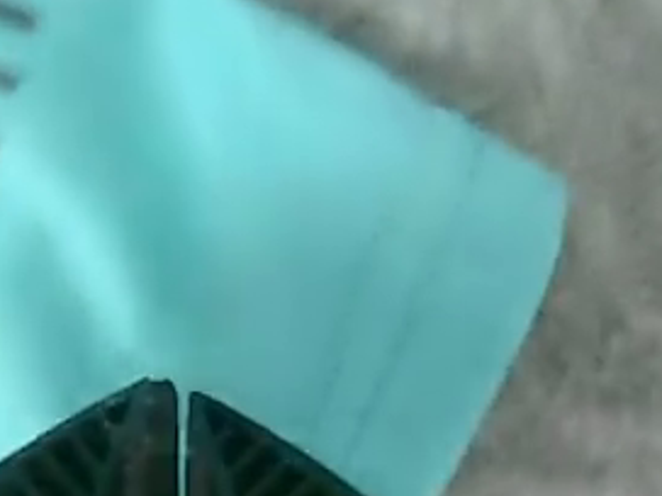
What depth would a depth sensor at the camera report for the spot at (451, 460)? Give it in centimetres.
Answer:
Approximately 13.3 cm.
Depth reading at the spot at (565, 470)? Give it in centimetres.
Answer:
Approximately 14.6 cm.
Does the gap between the lens and the spot at (300, 173) exceed 29 cm?
Answer:
No.
What is the distance between the camera and the spot at (368, 463)? Give it in centimetres.
Answer:
Approximately 13.2 cm.
If I'm looking through this camera, how far away is the spot at (193, 378)? Give it in centimetres.
Answer:
Approximately 12.6 cm.
Length of the straight line joining the spot at (164, 322) and the spot at (300, 173)? Give it in centimetres.
Answer:
Approximately 2.3 cm.
